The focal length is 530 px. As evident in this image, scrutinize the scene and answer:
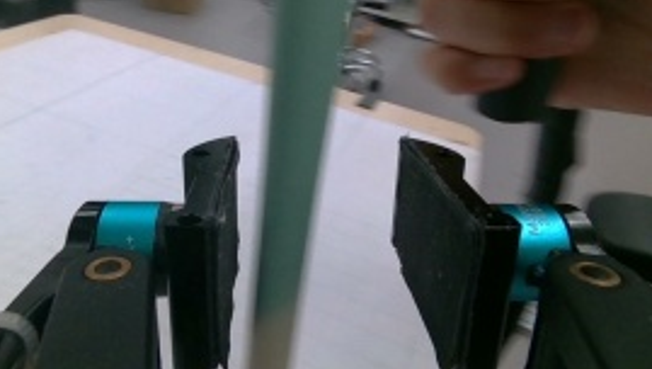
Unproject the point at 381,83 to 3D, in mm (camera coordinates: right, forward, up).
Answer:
(253, 2488, 473)

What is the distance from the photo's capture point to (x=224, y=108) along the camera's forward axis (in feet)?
1.664

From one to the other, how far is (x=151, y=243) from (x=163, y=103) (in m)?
0.442

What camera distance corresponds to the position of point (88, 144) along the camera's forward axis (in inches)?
15.90

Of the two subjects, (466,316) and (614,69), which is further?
(614,69)

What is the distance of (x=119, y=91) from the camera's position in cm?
49.3

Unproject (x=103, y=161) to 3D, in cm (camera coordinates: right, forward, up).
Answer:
(-17.1, 38.7, 1.7)

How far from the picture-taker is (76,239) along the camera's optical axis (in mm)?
80

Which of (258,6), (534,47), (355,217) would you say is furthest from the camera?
(258,6)

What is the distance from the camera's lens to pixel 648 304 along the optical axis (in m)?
0.065

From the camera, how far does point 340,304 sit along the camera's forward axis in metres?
0.317

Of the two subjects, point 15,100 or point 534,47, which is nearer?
point 534,47

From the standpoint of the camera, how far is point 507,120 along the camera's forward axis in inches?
6.91

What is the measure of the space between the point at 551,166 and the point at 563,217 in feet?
0.447

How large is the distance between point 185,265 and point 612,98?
0.166 m

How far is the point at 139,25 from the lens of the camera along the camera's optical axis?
2.586 m

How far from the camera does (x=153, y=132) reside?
44.0cm

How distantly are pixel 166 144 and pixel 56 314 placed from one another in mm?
387

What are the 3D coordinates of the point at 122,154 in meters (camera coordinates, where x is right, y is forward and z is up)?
(-0.161, 0.401, 0.024)

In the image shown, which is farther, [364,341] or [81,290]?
[364,341]

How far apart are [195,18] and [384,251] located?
2.787 meters

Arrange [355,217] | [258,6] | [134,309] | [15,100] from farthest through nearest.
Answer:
1. [258,6]
2. [15,100]
3. [355,217]
4. [134,309]
